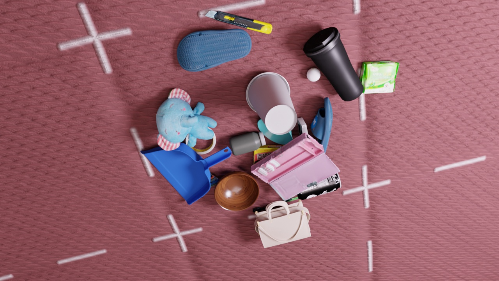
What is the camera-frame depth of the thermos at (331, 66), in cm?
102.7
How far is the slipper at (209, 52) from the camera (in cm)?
98.0
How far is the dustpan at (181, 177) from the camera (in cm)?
111.9
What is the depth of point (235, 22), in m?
0.965
